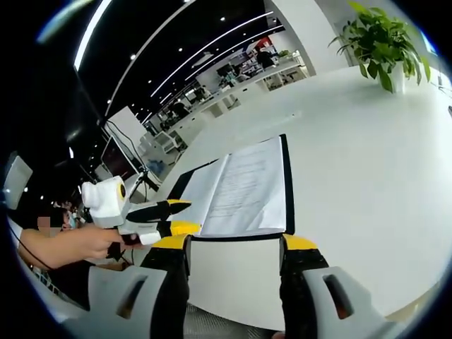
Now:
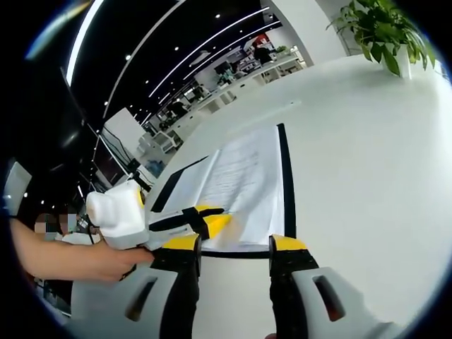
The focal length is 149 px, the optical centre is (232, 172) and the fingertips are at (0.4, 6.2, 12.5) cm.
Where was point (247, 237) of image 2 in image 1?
[255, 227]
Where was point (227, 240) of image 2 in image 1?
[237, 230]
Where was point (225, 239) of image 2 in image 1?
[236, 229]
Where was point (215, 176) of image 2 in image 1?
[226, 177]
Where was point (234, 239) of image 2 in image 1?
[242, 230]
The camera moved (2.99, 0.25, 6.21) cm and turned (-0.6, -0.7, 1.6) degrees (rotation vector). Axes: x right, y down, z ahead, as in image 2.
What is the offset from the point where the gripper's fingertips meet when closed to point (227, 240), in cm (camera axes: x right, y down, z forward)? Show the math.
In image 1: (237, 230)
Lens distortion: too large to triangulate
Depth by eye ≈ 19.6 cm
Right of the camera ≈ -0.6 cm
Down from the camera ≈ 9.6 cm
Offset = (right, down, depth) − fingertips = (-0.6, 9.6, 19.6) − (0.4, 6.2, 12.5) = (-1.0, 3.4, 7.1) cm
If I closed now, would that point be between the fingertips? no
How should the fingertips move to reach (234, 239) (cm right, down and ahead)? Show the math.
In image 1: (242, 230)
Lens distortion: too large to triangulate
Depth by eye ≈ 19.1 cm
Right of the camera ≈ 0.3 cm
Down from the camera ≈ 9.2 cm
Offset = (right, down, depth) − fingertips = (0.3, 9.2, 19.1) − (0.4, 6.2, 12.5) = (-0.1, 3.0, 6.6) cm
If I closed now, would that point be between the fingertips? no
